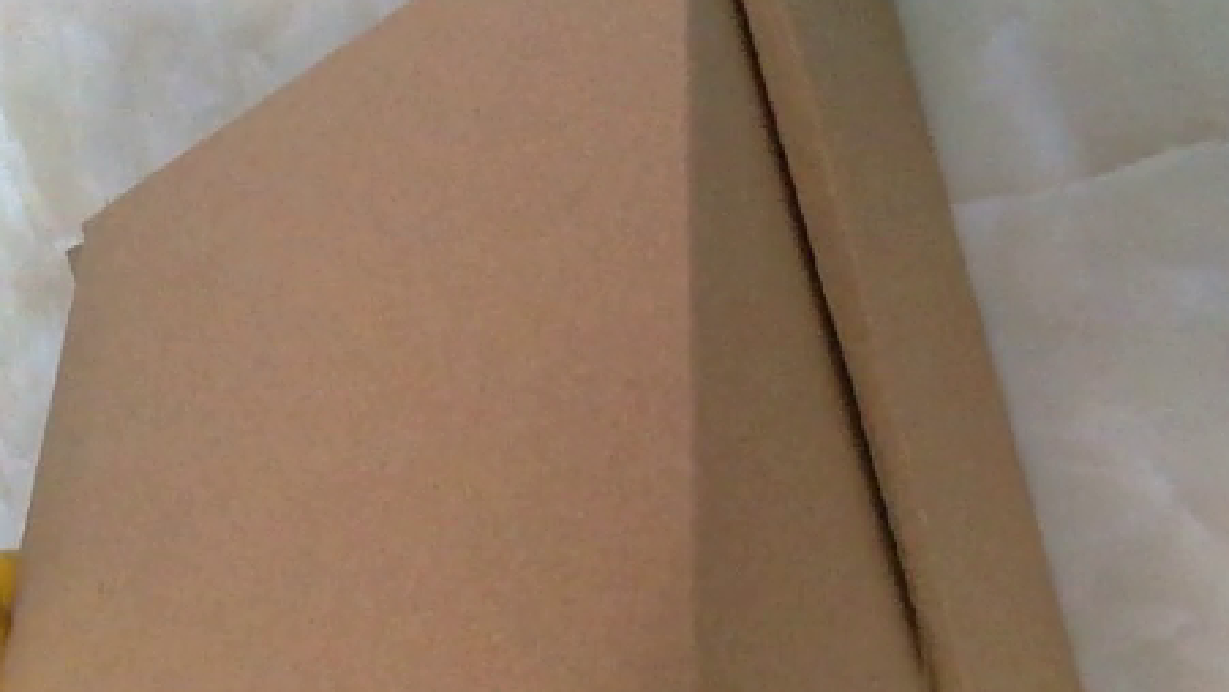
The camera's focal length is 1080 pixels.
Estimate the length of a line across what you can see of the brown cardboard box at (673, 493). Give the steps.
True size ≈ 17.1 cm
Edges: (60, 371), (1044, 567)
Size in pixels = √((1044 − 60)² + (567 − 371)²) = 1003 px
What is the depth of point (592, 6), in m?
0.13
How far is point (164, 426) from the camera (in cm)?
16.2
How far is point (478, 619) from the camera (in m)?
0.11
